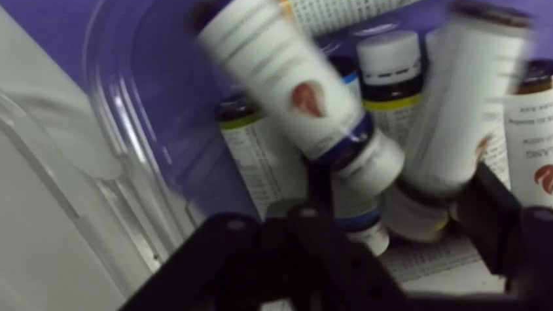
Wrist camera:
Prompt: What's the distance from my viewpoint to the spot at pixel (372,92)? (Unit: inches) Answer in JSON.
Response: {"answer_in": 6.1}

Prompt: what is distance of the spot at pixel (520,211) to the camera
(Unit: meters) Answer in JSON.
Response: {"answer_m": 0.125}

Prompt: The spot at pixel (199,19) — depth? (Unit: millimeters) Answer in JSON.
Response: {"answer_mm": 135}

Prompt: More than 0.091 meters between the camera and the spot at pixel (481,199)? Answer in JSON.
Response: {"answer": true}

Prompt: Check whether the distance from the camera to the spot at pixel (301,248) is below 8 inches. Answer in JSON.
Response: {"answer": true}

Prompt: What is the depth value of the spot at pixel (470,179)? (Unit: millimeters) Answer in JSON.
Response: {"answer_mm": 148}

